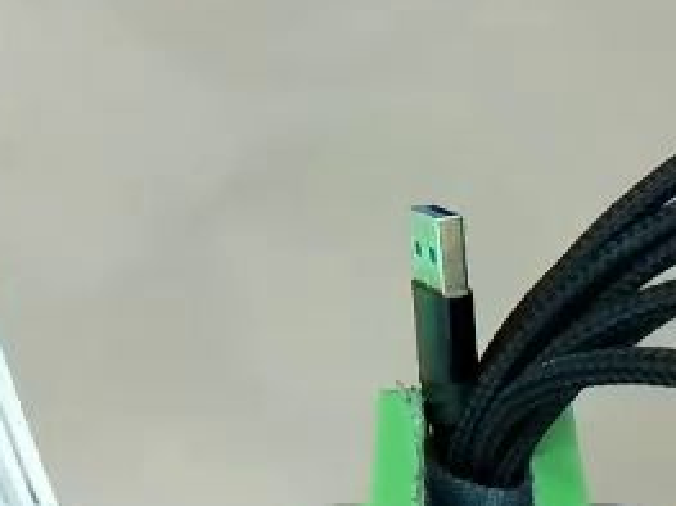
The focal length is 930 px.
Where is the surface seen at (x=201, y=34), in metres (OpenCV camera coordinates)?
(-0.047, -0.073, 0.310)

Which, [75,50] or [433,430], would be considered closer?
[433,430]

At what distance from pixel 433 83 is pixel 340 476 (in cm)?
16.2

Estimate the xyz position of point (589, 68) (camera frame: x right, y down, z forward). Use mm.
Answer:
(79, -58, 284)

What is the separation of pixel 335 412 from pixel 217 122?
11.8 centimetres

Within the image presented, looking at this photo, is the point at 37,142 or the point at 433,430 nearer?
the point at 433,430

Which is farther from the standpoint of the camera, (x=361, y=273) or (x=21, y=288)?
(x=21, y=288)

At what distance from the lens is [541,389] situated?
0.415ft

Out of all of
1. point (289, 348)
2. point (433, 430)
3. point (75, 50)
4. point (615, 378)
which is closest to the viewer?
point (615, 378)

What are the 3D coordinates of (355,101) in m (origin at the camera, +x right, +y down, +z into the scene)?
(0.006, -0.050, 0.306)

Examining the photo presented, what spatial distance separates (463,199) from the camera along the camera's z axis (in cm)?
31.0

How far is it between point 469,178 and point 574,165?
0.035 meters

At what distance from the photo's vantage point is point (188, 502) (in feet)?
1.284

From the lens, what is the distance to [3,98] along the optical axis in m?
0.337

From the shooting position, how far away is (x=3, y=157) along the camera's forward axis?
34.7cm

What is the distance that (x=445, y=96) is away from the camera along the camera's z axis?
299 mm

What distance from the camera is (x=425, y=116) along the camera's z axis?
30.3 cm

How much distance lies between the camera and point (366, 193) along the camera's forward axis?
0.318 metres

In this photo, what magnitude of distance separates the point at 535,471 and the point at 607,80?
0.188 meters

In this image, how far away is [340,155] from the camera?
1.031ft

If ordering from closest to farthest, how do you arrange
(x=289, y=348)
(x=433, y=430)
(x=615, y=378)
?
(x=615, y=378), (x=433, y=430), (x=289, y=348)

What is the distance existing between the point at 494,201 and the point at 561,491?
0.197m

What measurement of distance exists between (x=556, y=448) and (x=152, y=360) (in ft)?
0.848
